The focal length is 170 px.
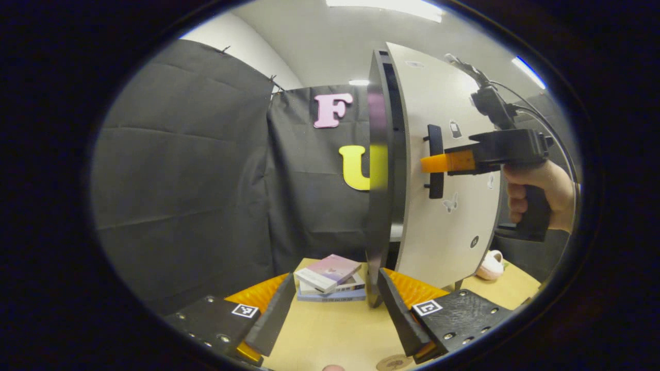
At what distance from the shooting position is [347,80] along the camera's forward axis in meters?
2.220

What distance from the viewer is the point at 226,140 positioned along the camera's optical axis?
706 mm

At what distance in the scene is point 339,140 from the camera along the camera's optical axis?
998 mm

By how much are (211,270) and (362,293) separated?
0.706 m

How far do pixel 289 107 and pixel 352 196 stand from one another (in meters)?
0.841

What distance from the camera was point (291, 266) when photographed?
3.185ft

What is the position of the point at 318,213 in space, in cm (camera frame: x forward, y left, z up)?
(95.8, 6.1, -17.1)

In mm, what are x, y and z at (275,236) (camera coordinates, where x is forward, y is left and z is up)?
(968, 341, -352)

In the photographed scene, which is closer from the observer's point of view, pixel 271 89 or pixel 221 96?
pixel 221 96

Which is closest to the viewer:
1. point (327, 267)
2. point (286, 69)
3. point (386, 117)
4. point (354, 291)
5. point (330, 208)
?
point (386, 117)

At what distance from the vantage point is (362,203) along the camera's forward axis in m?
0.940

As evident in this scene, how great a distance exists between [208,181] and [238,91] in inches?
24.87

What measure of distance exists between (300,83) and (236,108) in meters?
2.184

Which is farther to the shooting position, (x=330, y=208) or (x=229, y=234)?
(x=330, y=208)

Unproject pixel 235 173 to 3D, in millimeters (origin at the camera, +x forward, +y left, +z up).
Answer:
(778, 498, 89)

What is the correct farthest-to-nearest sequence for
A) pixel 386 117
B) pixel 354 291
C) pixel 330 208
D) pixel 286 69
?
pixel 286 69, pixel 330 208, pixel 354 291, pixel 386 117

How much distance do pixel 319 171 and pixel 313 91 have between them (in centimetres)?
73.3

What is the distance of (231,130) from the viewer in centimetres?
72.5

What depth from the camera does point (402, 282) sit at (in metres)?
0.102

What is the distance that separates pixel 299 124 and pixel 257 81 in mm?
516

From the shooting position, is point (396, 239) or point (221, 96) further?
point (221, 96)

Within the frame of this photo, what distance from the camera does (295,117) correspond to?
1031 millimetres

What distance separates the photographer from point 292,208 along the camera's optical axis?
38.31 inches
